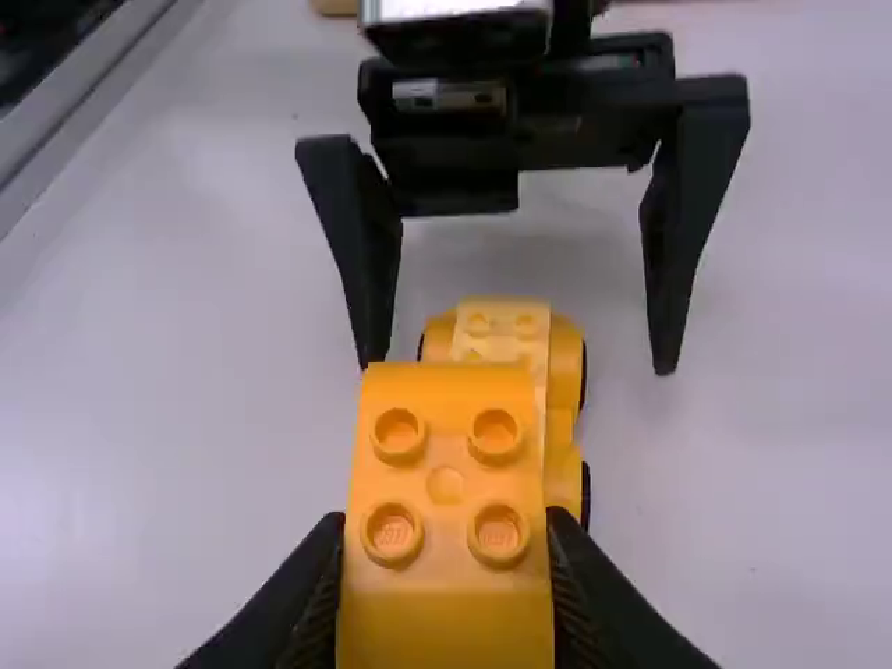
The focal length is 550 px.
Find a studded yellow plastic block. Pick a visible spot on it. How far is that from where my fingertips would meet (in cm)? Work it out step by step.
Where the fingertips would meet: at (451, 541), depth: about 9.5 cm
Studded yellow plastic block: at (443, 581), depth: about 8.1 cm
Ahead = object depth - fingertip depth = 8.1 - 9.5 = -1.4 cm
Right of the fingertips: about -0.1 cm
Down from the fingertips: about 0.1 cm
Total distance = sqrt(ahead^2 + right^2 + down^2) = sqrt((-1.4)^2 + (-0.1)^2 + 0.1^2) = 1.4 cm
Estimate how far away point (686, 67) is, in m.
0.342
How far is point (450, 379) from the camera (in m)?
0.102
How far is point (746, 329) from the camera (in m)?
0.223
